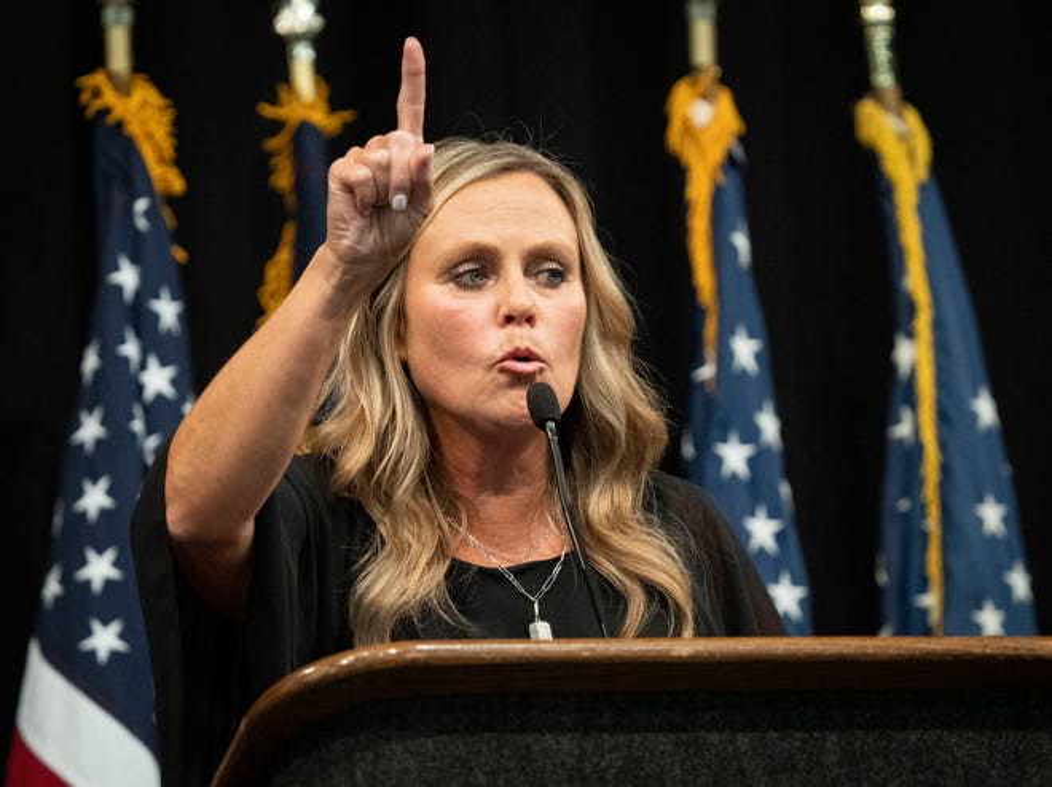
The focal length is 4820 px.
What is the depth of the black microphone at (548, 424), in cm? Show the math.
Opposite edges: (531, 385), (607, 633)
Actual size parallel to the image plane ≈ 20.1 cm
Size in the image = √((607 - 531)² + (633 - 385)²) = 259 px
Depth = focal length · actual size / size in the image = 4820 · 20.1 / 259 = 374.1 cm
